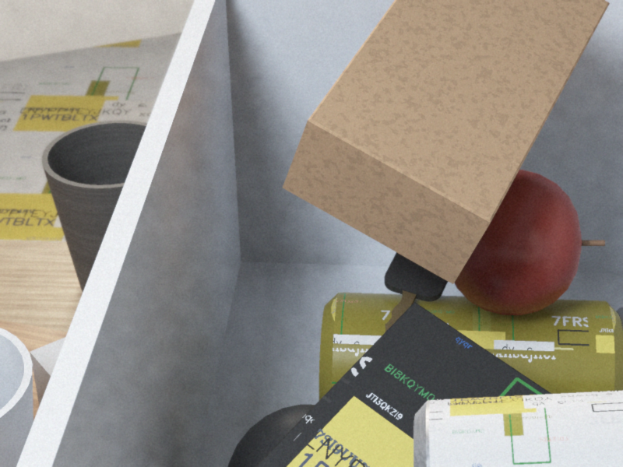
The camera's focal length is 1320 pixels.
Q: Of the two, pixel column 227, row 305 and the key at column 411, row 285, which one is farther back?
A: Pixel column 227, row 305.
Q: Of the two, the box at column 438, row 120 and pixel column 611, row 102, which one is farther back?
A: Pixel column 611, row 102.
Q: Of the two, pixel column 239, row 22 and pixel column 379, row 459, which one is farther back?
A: Pixel column 239, row 22.
